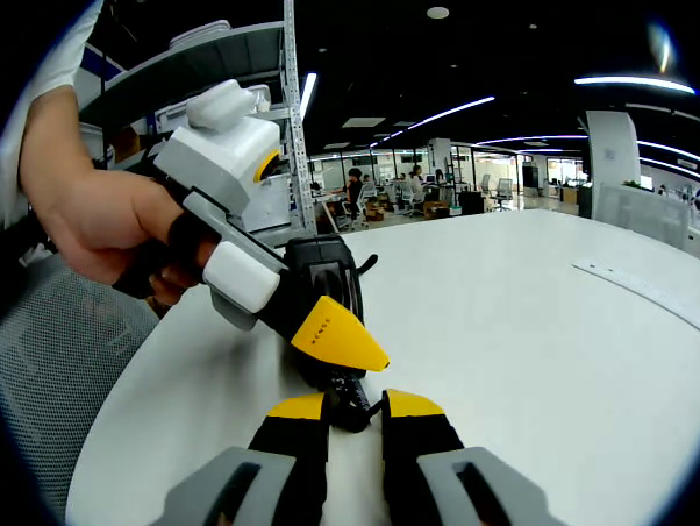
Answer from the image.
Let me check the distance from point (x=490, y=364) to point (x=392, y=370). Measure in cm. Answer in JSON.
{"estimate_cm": 6.7}
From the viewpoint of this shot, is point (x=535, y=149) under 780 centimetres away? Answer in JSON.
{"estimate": true}
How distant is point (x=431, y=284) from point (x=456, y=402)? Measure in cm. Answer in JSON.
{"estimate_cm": 16.6}
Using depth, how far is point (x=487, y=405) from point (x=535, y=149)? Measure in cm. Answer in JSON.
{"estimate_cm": 708.8}
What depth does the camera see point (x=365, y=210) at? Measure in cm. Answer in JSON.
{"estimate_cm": 467.5}
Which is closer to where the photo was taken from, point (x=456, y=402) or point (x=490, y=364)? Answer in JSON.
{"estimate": "point (x=456, y=402)"}
